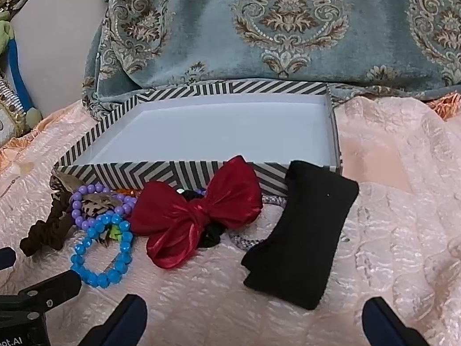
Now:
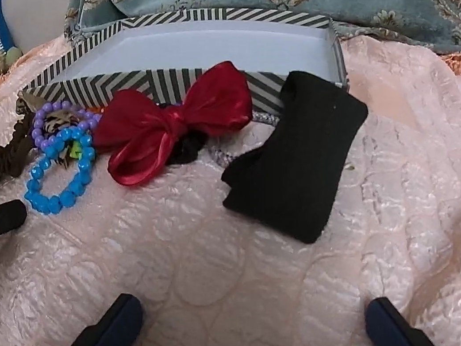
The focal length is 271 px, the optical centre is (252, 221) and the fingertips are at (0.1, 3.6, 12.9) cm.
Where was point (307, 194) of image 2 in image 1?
[307, 273]
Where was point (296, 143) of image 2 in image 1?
[298, 230]
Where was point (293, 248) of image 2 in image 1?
[298, 313]
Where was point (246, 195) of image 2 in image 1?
[261, 275]
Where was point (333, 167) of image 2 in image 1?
[329, 246]
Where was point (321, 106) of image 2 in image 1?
[318, 194]
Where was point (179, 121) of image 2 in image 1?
[203, 213]
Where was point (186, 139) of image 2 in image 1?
[210, 227]
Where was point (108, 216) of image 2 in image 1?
[151, 292]
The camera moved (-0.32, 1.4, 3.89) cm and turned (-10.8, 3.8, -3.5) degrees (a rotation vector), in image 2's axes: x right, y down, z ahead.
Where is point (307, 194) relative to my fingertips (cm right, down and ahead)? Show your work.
In image 1: (307, 273)
Lens distortion: too large to triangulate
Estimated depth ≈ 11.7 cm
Right of the camera = (x - centre x) × depth / focal length = (307 - 252) × 11.7 / 271 = 2.4 cm
Down from the camera = (y - centre y) × depth / focal length = (194 - 221) × 11.7 / 271 = -1.2 cm
From the fingertips = (right, down, depth) - fingertips = (2.4, -1.2, 11.7) - (0.1, 3.6, 12.9) = (2.3, -4.8, -1.2) cm
Would the fingertips close on that exact spot? no
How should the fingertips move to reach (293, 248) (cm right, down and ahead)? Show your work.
In image 1: (298, 313)
Lens distortion: too large to triangulate
Estimated depth ≈ 12.3 cm
Right of the camera = (x - centre x) × depth / focal length = (293 - 252) × 12.3 / 271 = 1.9 cm
Down from the camera = (y - centre y) × depth / focal length = (248 - 221) × 12.3 / 271 = 1.2 cm
From the fingertips = (right, down, depth) - fingertips = (1.9, 1.2, 12.3) - (0.1, 3.6, 12.9) = (1.8, -2.4, -0.6) cm
Would the fingertips close on that exact spot? no
